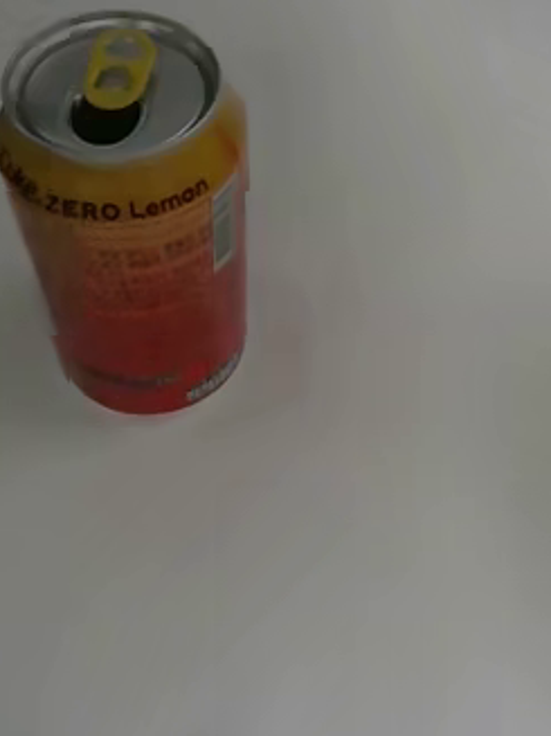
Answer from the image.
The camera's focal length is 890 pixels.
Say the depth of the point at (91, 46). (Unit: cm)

22.8 cm

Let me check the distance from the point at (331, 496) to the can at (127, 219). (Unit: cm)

12.2 cm

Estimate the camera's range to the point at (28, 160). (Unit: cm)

21.4 cm

